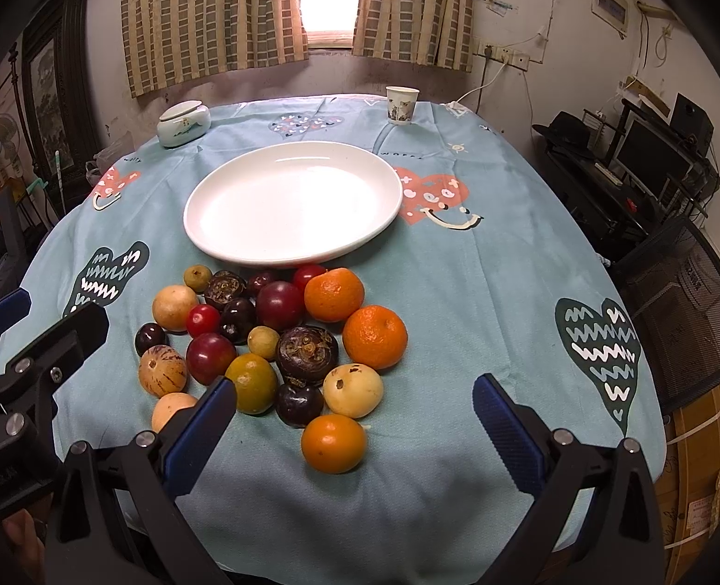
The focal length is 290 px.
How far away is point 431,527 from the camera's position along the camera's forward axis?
0.431 ft

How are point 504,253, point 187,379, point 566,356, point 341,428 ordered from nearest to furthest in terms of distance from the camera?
1. point 341,428
2. point 187,379
3. point 566,356
4. point 504,253

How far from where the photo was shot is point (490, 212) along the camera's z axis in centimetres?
34.0

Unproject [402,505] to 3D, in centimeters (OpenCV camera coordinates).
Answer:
(2.8, 13.5, 14.2)

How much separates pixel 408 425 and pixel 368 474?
0.044 metres

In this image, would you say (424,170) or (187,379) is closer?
(187,379)

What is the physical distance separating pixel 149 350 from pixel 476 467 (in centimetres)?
25.7

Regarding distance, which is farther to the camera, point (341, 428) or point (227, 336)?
point (227, 336)

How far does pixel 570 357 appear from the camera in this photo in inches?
8.26

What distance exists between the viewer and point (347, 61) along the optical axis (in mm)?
900

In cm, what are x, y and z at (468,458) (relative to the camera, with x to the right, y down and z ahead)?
(7.5, 11.4, 16.2)

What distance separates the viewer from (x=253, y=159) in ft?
1.186

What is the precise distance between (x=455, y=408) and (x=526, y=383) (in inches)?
2.68

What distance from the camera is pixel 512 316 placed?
239 mm

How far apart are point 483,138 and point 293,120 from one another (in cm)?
41.4

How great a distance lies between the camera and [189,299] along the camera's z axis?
0.213 m

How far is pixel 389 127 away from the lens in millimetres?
516
